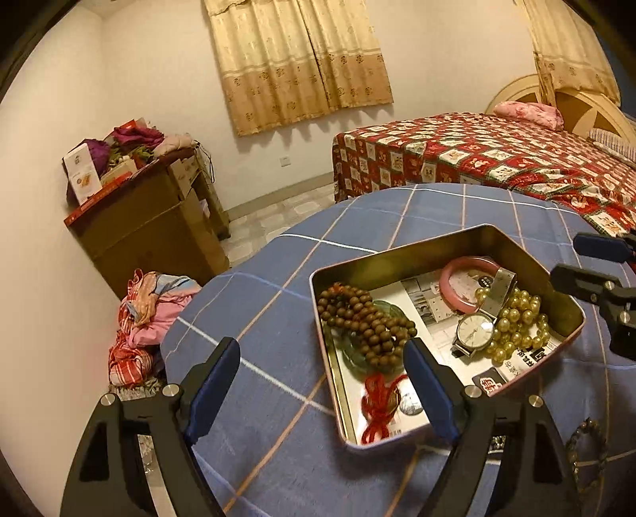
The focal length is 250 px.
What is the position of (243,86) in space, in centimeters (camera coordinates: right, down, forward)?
(-61.6, -151.1, 146.8)

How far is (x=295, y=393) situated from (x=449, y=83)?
3286 mm

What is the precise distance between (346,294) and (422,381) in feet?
0.364

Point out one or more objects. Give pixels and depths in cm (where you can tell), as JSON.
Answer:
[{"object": "green glass dish", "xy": [357, 360]}, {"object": "round table", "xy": [278, 302], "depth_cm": 25.2}]

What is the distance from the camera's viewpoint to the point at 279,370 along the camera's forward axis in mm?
189

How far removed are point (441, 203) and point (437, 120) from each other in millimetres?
1288

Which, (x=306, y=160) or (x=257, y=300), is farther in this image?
(x=306, y=160)

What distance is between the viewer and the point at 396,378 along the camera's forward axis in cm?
16.3

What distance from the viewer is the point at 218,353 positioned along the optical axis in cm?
9.5

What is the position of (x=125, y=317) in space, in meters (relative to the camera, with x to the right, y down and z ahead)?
(-0.857, 0.191, 0.808)

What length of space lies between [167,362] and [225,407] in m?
0.110

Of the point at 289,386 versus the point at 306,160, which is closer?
the point at 289,386

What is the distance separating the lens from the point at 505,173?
1.379 ft

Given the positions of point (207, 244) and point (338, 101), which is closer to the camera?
point (207, 244)

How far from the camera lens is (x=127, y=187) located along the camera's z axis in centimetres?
72.7

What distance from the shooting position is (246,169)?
1.957 metres

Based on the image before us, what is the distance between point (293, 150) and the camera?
200.1 cm

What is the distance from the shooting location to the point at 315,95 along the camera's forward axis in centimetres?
169.4
